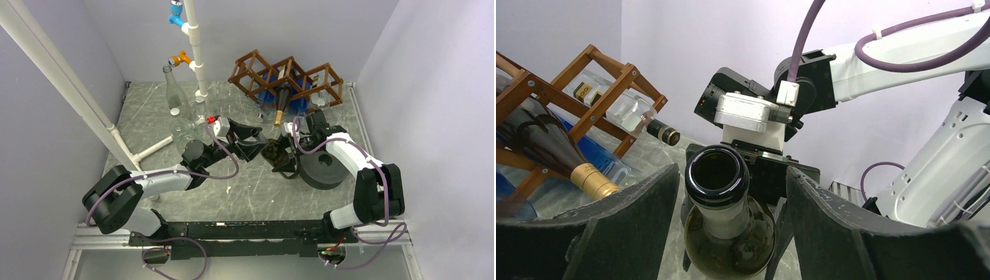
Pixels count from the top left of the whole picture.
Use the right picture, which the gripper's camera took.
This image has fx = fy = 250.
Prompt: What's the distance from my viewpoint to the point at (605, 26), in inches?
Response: approximately 25.9 in

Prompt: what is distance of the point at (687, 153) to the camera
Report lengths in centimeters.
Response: approximately 23.7 cm

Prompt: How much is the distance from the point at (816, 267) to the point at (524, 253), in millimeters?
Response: approximately 82 mm

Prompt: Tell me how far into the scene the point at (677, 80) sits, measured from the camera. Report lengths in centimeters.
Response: approximately 72.7 cm

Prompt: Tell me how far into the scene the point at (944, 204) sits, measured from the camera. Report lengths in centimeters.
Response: approximately 64.3 cm

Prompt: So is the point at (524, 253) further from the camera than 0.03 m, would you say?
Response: yep

